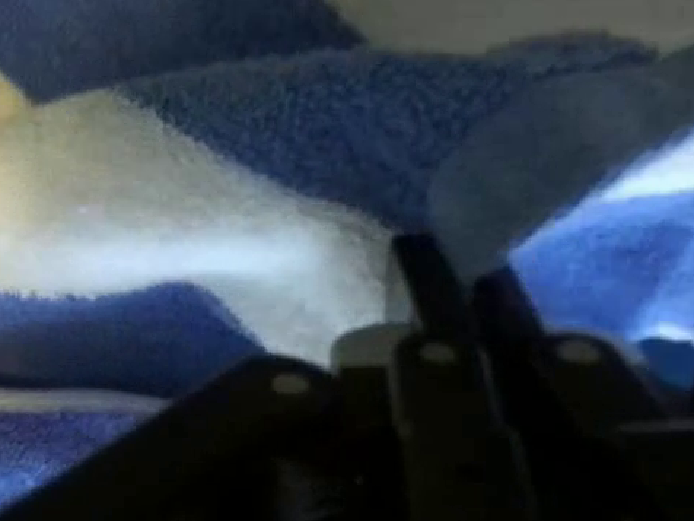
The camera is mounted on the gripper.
For this image, determine the depth of the surface at [639, 365]. Report lengths in millimeters. Just the number. Answer: 132
Which is nearer to us in this shot, the surface at [54, 508] or the surface at [242, 374]? Answer: surface at [54, 508]
Kindly provide the distance between the surface at [328, 2] and the surface at [242, 374]. Report lengths in millimeters. Just the number. Answer: 82
